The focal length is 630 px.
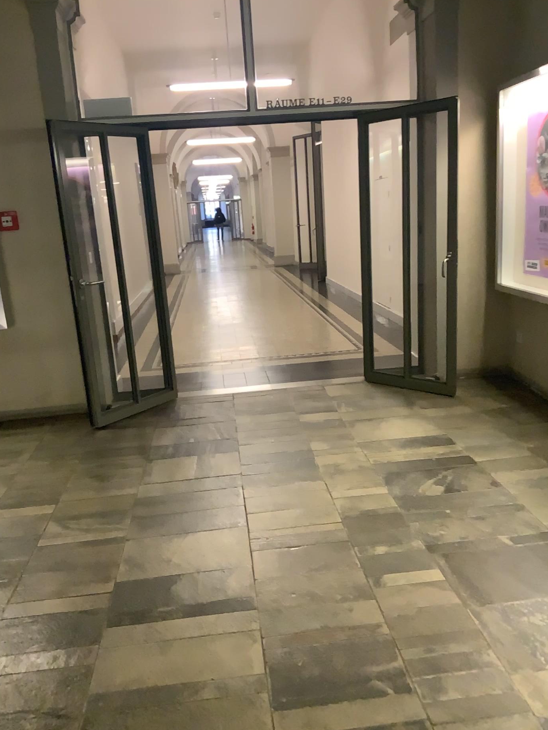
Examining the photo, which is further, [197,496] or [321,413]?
[321,413]

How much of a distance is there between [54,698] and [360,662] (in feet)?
3.25

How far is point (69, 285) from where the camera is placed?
4478mm

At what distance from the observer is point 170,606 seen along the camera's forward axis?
2457 millimetres

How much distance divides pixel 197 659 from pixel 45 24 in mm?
4204

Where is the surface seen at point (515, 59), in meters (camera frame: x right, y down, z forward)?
(1.71, -2.17, 4.48)

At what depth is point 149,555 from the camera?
111 inches

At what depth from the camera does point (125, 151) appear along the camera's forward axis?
15.1 feet

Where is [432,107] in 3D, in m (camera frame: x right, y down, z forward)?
(1.21, -1.97, 4.83)

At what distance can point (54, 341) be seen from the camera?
482 centimetres

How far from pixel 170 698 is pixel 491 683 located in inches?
39.5

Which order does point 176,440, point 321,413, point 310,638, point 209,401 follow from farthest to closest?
point 209,401 → point 321,413 → point 176,440 → point 310,638

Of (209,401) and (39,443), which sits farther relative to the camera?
(209,401)

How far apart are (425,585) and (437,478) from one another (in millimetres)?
1009

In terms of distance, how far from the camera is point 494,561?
2609 mm

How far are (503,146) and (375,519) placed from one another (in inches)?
120

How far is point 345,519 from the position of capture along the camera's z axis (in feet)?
9.95

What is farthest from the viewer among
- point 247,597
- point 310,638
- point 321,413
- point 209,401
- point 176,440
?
point 209,401

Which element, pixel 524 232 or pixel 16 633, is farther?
pixel 524 232

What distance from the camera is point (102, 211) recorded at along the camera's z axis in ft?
14.7

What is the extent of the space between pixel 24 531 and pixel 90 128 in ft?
8.91

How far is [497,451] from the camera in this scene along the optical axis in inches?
147

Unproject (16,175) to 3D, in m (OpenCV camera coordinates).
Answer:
(-1.85, -1.36, 4.53)
